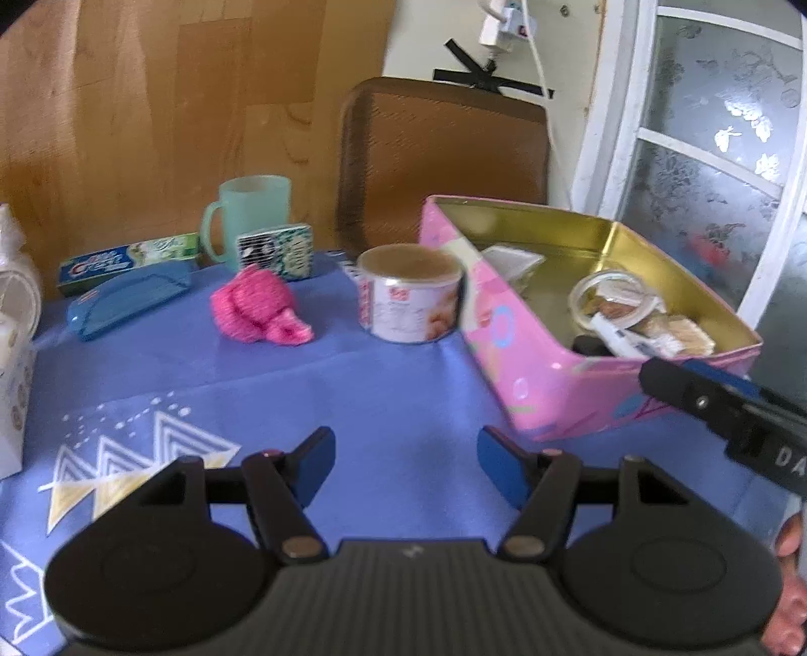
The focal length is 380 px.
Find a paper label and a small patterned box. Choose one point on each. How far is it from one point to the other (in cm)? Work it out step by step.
Paper label: pixel (410, 298), depth: about 27.3 cm
Small patterned box: pixel (275, 250), depth: about 34.5 cm
Offset in the image plane: about 14.6 cm
Depth offset = 34.5 - 27.3 = 7.2 cm
Total distance = sqrt(offset in the image plane^2 + depth offset^2) = sqrt(14.6^2 + 7.2^2) = 16.3 cm
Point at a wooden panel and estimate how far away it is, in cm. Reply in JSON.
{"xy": [152, 101], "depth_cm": 29.1}
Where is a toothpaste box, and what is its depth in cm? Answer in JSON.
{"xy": [126, 258], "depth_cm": 33.8}
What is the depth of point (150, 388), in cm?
21.9
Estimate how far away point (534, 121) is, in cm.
49.7
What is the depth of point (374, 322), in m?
0.295
